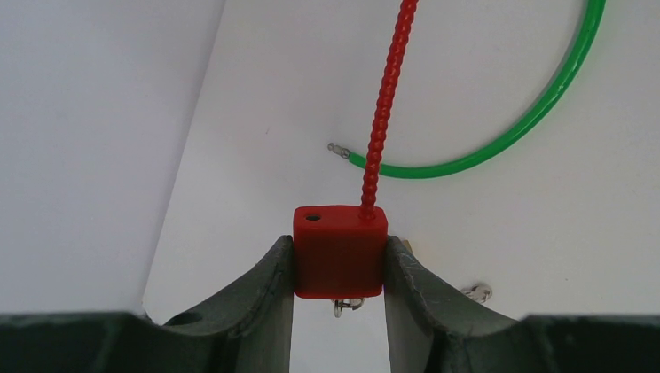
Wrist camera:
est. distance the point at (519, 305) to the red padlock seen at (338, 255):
10.4 inches
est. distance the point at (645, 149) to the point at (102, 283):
30.7 inches
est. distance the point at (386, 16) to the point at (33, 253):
23.6 inches
